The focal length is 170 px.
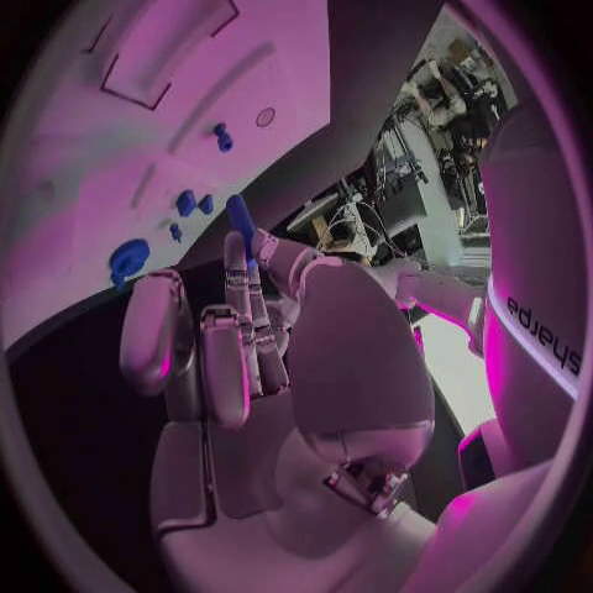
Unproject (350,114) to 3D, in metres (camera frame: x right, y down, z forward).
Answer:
(0.097, -0.244, 0.205)

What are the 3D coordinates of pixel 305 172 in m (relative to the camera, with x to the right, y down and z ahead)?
(0.032, -0.231, 0.346)

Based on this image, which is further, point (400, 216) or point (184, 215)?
point (400, 216)

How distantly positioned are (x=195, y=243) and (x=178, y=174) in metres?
0.22

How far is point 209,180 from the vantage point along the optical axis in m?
0.17

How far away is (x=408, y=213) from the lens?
3.889 feet

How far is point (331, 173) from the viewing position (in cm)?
45.0

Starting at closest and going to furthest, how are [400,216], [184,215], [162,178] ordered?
1. [162,178]
2. [184,215]
3. [400,216]

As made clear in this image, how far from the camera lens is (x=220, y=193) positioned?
0.22 m

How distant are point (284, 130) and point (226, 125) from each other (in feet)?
0.29

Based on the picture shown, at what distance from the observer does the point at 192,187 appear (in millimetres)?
159

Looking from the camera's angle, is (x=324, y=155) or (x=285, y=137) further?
(x=324, y=155)

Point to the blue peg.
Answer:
(239, 225)

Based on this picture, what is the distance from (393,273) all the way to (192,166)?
1.586ft

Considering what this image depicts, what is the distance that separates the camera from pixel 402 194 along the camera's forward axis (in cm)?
118.2

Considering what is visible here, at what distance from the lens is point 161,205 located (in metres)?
0.15

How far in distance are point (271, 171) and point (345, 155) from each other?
23.7cm

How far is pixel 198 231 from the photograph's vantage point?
0.28 meters
